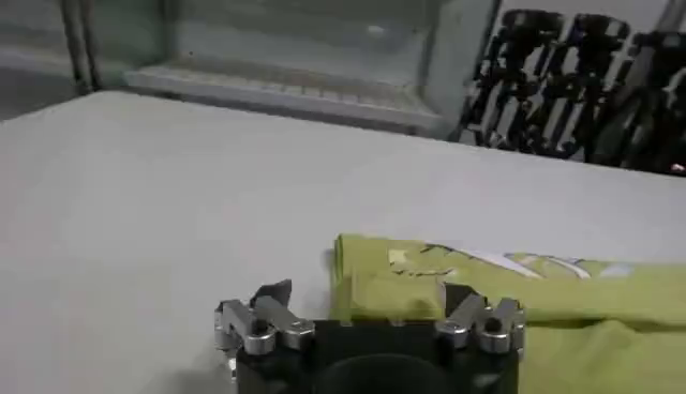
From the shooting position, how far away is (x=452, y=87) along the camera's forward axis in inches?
40.31

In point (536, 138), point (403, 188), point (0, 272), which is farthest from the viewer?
point (536, 138)

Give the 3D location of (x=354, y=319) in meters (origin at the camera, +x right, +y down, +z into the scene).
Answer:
(0.006, 0.074, 0.221)

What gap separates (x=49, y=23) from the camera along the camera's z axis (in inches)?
36.49

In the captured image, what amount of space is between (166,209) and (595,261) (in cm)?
38.2

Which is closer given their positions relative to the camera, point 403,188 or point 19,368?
point 19,368

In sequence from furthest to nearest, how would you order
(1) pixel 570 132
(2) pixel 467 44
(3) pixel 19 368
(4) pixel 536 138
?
(1) pixel 570 132, (4) pixel 536 138, (2) pixel 467 44, (3) pixel 19 368

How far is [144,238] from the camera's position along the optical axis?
261 millimetres

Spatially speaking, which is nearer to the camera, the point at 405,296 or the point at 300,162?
the point at 405,296

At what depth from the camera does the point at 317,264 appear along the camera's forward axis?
0.27 meters

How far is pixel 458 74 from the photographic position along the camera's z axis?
1.00 m

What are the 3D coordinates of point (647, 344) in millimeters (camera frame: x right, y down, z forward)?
(210, 99, 243)

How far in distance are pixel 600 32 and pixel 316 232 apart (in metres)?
1.29

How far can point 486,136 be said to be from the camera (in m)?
1.19

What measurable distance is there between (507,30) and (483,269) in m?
1.16

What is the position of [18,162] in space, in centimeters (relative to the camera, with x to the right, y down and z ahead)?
(-30.6, -3.7, 33.0)

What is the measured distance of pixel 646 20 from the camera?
150.0 centimetres

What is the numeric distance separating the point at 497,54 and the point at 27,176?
4.264 feet

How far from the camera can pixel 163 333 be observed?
192 mm

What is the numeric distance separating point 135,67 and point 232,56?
352 mm

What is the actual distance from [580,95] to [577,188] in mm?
927

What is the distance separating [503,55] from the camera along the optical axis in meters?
1.17

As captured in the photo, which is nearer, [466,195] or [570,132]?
[466,195]
